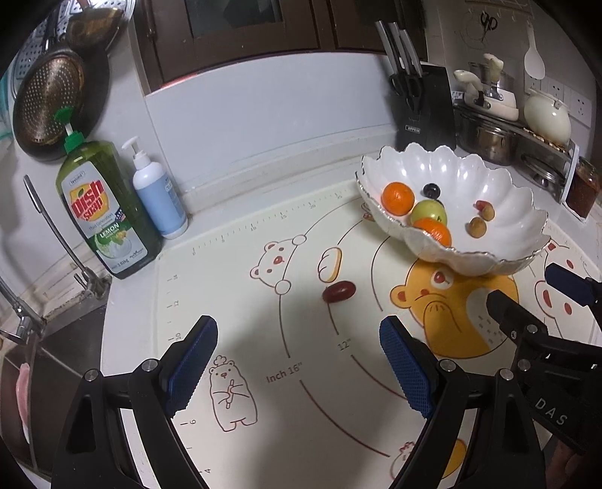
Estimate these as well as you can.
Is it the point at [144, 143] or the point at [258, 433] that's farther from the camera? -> point at [144, 143]
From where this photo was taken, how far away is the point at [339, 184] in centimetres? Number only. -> 40.1
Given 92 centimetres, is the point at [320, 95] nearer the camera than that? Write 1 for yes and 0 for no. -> 1
